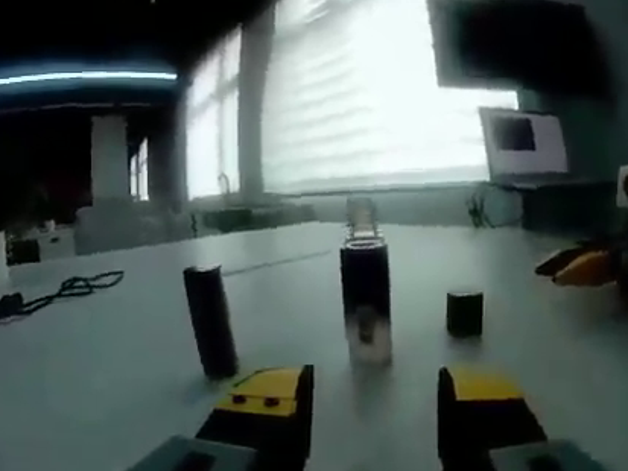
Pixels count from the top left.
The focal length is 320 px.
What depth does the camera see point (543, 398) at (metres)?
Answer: 0.135
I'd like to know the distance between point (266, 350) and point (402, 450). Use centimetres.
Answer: 15.5
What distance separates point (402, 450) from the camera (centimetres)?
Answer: 12.9
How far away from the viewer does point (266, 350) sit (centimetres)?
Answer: 26.1
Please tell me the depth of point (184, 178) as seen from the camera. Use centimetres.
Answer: 421.2
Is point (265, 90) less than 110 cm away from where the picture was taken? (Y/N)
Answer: N.
